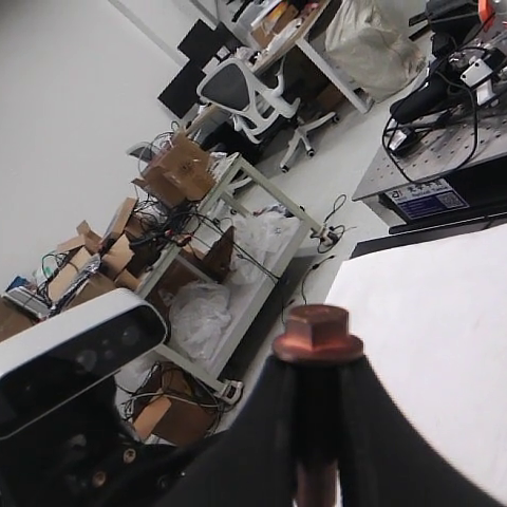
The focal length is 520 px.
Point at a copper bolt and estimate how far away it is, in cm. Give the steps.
Position in the image: (317, 338)
Edges: (317, 305), (317, 363)
Size in pixels = 363 - 305 = 58 px
Actual size: about 1.3 cm
Depth = focal length * actual size / size in pixels = 520 * 1.3 / 58 = 11.7 cm
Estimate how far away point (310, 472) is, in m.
0.12
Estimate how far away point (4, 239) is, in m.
3.50
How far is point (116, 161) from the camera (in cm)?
395.1
